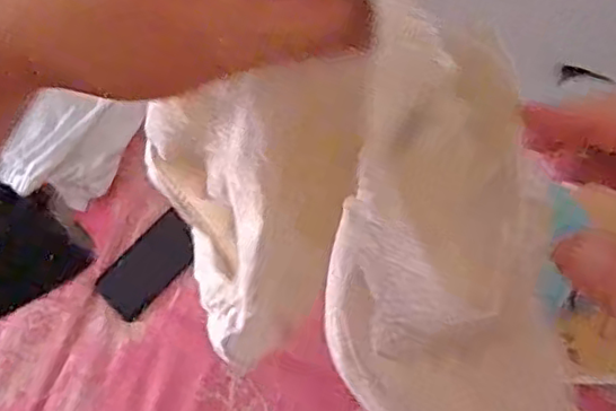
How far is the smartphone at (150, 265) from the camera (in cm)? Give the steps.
Edges: (108, 307), (189, 227)
Actual size across the view ≈ 15.3 cm
Size in pixels = sqrt((189 - 108)^2 + (307 - 227)^2) = 114 px
Focal length ≈ 700 px
Depth = focal length * actual size / size in pixels = 700 * 15.3 / 114 = 93.9 cm
